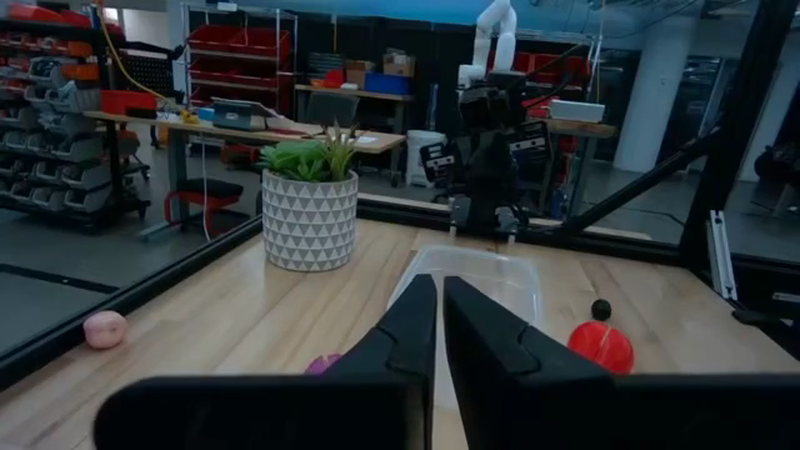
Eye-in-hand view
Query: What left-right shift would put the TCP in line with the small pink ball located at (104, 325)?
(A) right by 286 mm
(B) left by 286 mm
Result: B
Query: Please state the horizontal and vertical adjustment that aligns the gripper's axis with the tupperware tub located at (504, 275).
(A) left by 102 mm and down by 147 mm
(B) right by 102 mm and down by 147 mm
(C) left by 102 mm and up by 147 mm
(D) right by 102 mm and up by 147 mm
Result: B
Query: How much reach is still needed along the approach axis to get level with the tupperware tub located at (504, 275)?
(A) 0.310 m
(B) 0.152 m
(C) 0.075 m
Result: A
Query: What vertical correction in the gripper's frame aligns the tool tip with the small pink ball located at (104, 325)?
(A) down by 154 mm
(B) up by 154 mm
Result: A
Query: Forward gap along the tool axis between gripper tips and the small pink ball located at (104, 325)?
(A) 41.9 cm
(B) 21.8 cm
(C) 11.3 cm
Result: B
